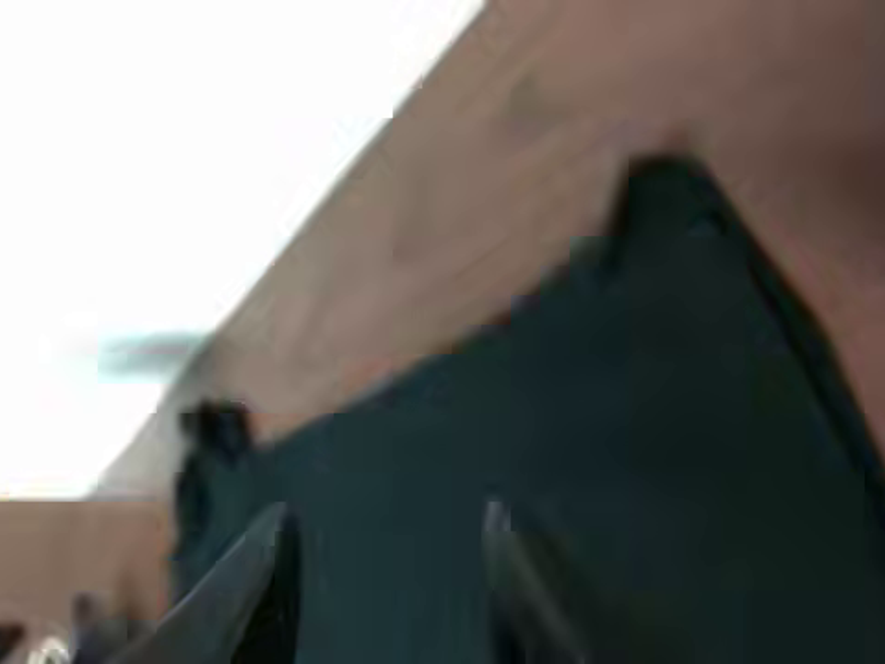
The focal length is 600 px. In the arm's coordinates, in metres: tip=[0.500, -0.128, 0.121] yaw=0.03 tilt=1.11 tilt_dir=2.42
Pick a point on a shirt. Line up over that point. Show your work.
Shirt: at (635, 406)
Where the gripper would land: (777, 517)
Error right in the image ~ -0.041 m
Error up in the image ~ 0.033 m
Image right, in the arm's axes = (cos(yaw), sin(yaw)) = (cos(0.03), sin(0.03)) = (1.000, 0.030)
Image up, in the arm's axes = (-sin(yaw), cos(yaw)) = (-0.030, 1.000)
Move = error right * image right + error up * image up = -0.041 * (1.000, 0.030) + 0.033 * (-0.030, 1.000) = (-0.042, 0.032) m
Goal = tip + move = (0.500, -0.128) + (-0.042, 0.032) = (0.458, -0.096) m
Distance to move = sqrt((-0.042)**2 + 0.032**2) = 0.053 m
Lined up already (within 0.02 m)? 0.053 >= 0.02, so no
